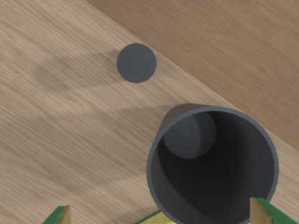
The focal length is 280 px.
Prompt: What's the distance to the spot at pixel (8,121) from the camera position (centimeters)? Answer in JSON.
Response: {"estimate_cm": 30.6}

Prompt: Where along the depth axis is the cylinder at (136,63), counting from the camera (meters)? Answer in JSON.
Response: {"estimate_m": 0.237}

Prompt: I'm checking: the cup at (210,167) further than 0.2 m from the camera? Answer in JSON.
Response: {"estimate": true}

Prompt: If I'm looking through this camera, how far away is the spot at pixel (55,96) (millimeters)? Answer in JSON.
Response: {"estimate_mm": 301}

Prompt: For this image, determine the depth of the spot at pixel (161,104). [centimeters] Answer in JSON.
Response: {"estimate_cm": 30.3}

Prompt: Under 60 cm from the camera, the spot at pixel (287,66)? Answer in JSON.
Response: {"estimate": false}

